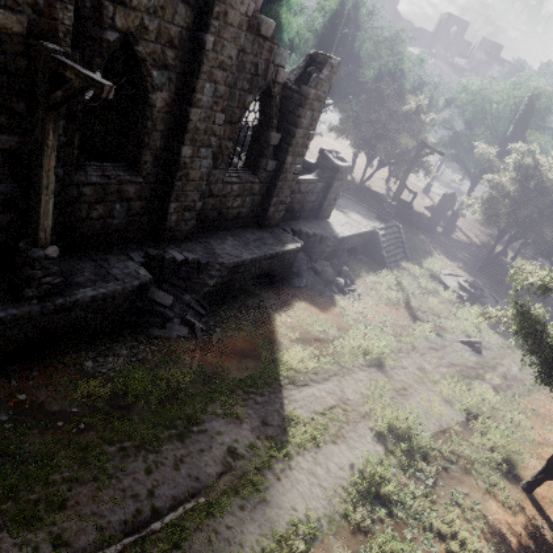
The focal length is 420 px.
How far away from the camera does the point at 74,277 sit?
1019cm

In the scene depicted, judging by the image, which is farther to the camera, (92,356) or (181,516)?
(92,356)

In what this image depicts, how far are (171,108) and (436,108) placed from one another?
3340 centimetres

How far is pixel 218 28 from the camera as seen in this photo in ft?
35.9

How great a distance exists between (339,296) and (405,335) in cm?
325

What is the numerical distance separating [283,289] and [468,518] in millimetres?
10047

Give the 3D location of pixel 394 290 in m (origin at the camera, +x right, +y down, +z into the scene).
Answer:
(5.76, 0.79, 20.59)

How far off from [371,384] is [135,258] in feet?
26.4

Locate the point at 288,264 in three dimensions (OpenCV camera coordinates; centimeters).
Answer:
(46, -40, 1702)

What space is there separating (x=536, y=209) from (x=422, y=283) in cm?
1014

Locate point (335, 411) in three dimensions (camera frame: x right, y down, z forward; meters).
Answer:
(1.64, 3.79, 11.35)

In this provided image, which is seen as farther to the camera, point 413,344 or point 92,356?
point 413,344

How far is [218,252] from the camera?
46.7 feet

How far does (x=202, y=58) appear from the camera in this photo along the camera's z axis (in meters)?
11.0

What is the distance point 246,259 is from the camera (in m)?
14.3

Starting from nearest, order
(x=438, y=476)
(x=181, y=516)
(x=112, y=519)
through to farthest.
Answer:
(x=112, y=519), (x=181, y=516), (x=438, y=476)

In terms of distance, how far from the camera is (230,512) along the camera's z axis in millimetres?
7532

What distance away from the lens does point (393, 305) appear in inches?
780

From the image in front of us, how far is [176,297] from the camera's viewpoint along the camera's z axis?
12639 millimetres

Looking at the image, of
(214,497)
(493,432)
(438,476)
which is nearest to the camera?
(214,497)

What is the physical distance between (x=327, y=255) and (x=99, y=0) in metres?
13.4

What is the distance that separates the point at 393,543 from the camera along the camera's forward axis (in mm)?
7859

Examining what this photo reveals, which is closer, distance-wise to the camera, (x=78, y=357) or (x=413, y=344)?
(x=78, y=357)
